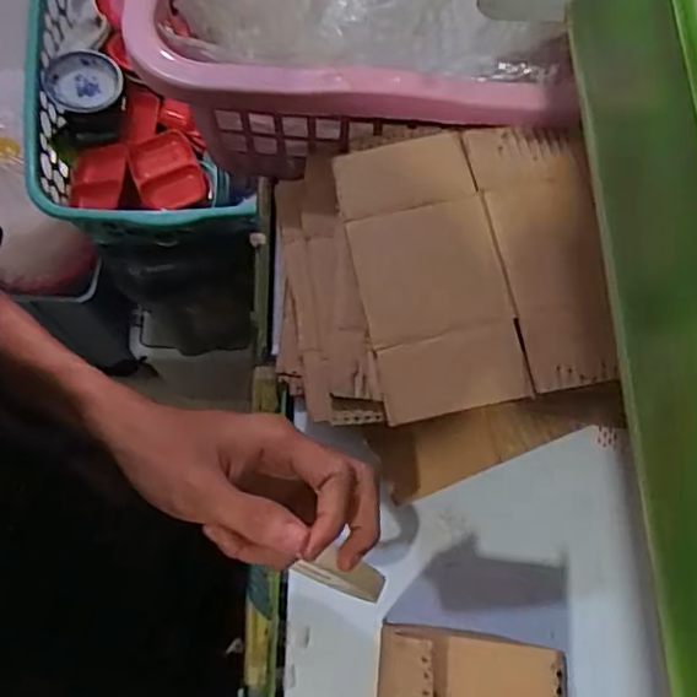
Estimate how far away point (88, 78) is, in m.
0.86
